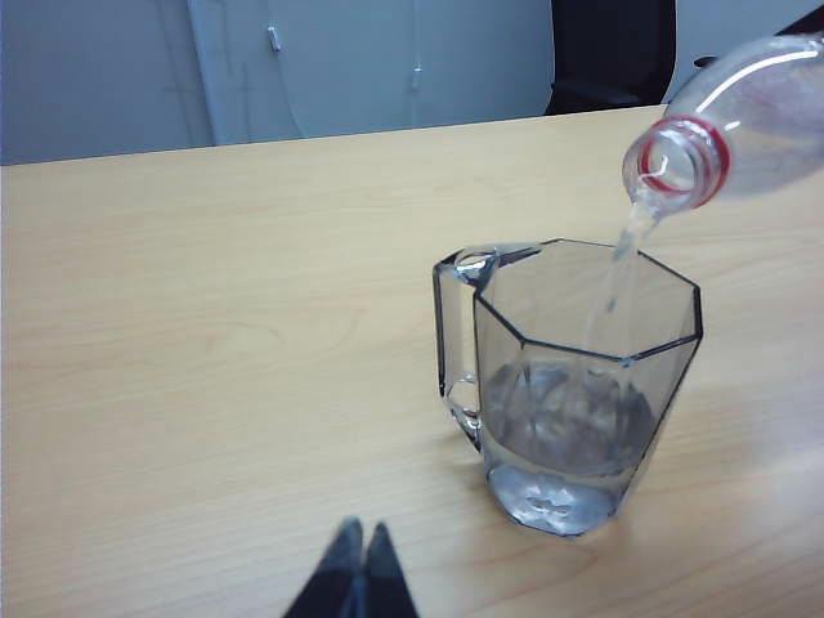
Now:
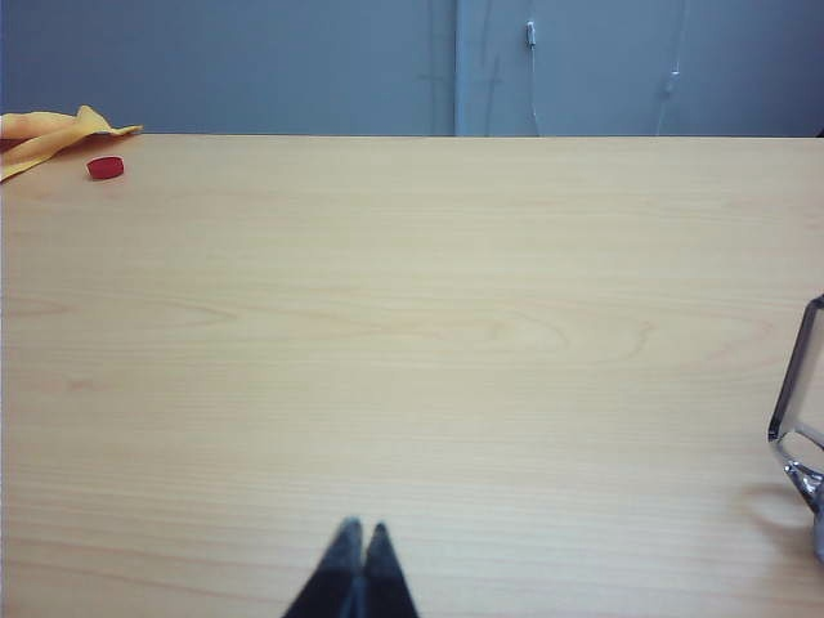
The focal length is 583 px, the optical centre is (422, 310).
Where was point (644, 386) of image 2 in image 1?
[353, 369]
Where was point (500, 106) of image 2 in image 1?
[258, 113]
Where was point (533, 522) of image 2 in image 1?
[236, 528]
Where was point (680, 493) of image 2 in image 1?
[378, 460]
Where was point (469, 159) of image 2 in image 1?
[192, 171]
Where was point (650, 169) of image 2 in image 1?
[371, 163]
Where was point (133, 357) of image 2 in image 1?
out of view
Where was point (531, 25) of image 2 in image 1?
[272, 30]
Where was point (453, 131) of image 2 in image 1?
[214, 143]
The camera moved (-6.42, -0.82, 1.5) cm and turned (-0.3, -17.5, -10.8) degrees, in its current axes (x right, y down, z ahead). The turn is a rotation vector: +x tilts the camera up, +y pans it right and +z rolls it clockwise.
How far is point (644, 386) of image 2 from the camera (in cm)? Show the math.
In image 1: (353, 369)
Lens distortion: small
Without the rotation = (353, 369) rotated by (0.3, 17.5, 10.8) degrees = (522, 369)
Disparity in x = 522 - 644 = -122 px
Pixels from centre = 522 - 422 = 100 px
Depth = (focal length * move right - pixels from centre * move ahead) / disparity = (583 * (-6.42) - 100 * 1.5) / (-122) = (-3742.86 - 150) / (-122) = -3892.86 / (-122) = 31.9 cm
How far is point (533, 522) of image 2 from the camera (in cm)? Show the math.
In image 1: (236, 528)
Lens distortion: small
Without the rotation = (236, 528) rotated by (0.3, 17.5, 10.8) degrees = (385, 492)
Disparity in x = 385 - 533 = -148 px
Pixels from centre = 385 - 422 = -37 px
Depth = (focal length * move right - pixels from centre * move ahead) / disparity = (583 * (-6.42) - (-37) * 1.5) / (-148) = (-3742.86 - (-55.5)) / (-148) = -3687.36 / (-148) = 24.9 cm
